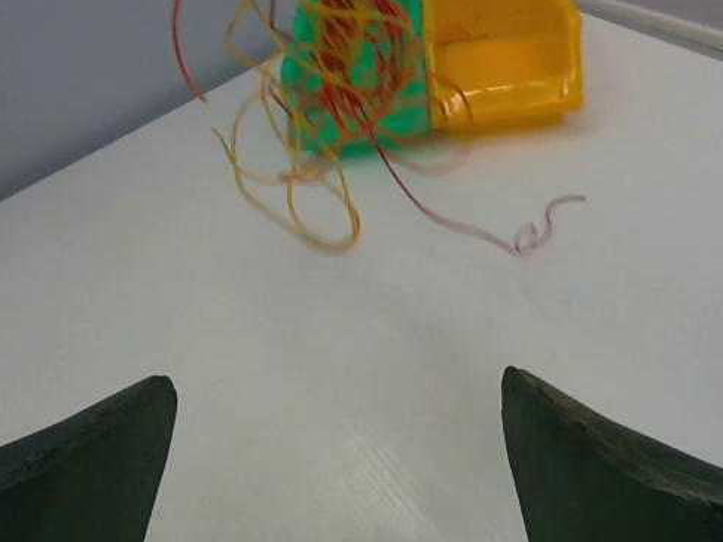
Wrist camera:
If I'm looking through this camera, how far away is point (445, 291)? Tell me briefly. Roughly 40.9 cm from the viewpoint.
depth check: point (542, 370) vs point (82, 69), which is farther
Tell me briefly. Point (82, 69), I'd say.
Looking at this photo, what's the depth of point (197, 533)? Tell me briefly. About 32.5 cm.
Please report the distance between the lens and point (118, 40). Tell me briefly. About 62.1 cm.
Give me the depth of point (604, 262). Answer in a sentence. That's 39.8 cm.
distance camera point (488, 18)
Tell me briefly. Estimated at 59.8 cm.
